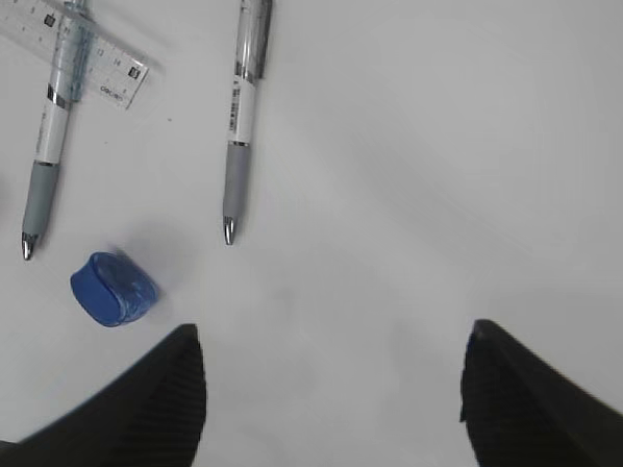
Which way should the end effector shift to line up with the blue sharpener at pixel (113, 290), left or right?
left
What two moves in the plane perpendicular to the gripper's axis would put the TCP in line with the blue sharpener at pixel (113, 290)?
left 10.7 cm; down 6.1 cm
